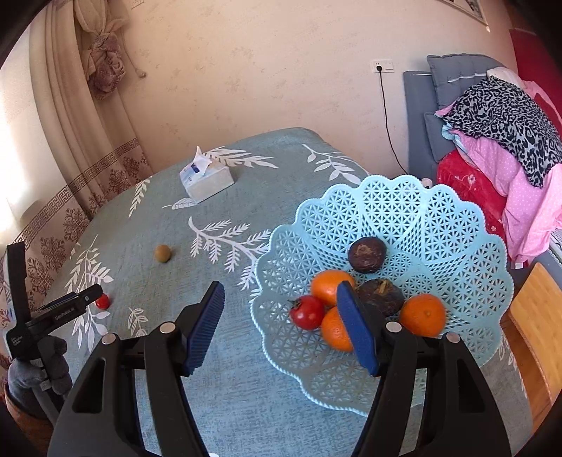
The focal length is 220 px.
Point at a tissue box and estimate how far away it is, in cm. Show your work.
Pixel: (217, 178)
Endpoints: (187, 193), (229, 168)
Apparent size = √((229 - 187)² + (193 - 168)²) = 49 px
Real size ≈ 9.4 cm
Depth = focal length · real size / apparent size = 220 · 9.4 / 49 = 42.2 cm
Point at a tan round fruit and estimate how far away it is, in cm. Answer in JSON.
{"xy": [162, 252], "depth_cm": 29.4}
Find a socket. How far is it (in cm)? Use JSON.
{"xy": [387, 64], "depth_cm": 92.6}
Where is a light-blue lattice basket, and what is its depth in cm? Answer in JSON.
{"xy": [442, 251], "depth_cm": 16.5}
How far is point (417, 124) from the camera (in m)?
1.086
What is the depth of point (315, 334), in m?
0.160
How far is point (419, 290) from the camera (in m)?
0.161
